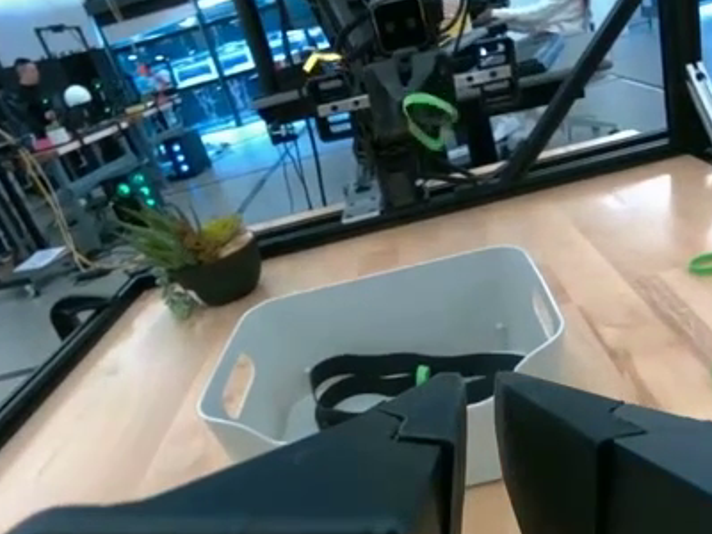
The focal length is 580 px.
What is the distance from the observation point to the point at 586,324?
0.412m

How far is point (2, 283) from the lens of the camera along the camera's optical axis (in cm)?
413.3

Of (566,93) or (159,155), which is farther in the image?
(159,155)

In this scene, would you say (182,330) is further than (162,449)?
Yes

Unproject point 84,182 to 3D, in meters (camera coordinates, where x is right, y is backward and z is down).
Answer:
(-1.954, -4.441, -0.608)

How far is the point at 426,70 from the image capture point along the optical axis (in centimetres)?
46.7

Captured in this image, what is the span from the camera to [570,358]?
0.381 m

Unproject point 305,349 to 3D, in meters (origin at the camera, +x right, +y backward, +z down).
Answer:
(-0.035, -0.414, 0.059)

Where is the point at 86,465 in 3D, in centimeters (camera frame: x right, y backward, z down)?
(-20.0, -44.6, 14.9)

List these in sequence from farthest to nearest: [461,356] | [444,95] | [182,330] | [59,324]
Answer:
[59,324] → [182,330] → [444,95] → [461,356]

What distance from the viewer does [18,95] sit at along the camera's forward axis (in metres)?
4.212

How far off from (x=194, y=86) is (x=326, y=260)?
14.394 feet

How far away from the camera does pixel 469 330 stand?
404mm

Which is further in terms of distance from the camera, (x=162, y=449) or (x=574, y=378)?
(x=162, y=449)

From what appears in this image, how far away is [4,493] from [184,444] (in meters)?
0.138

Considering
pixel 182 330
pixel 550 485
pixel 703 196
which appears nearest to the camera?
pixel 550 485

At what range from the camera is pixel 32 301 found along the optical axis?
401.8cm

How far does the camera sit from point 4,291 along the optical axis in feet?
14.498

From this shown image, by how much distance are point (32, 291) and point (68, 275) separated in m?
0.271

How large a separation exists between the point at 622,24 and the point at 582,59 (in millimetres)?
56

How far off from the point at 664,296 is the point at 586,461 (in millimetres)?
409

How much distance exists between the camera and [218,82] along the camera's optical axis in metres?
4.672

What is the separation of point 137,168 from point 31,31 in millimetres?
1233
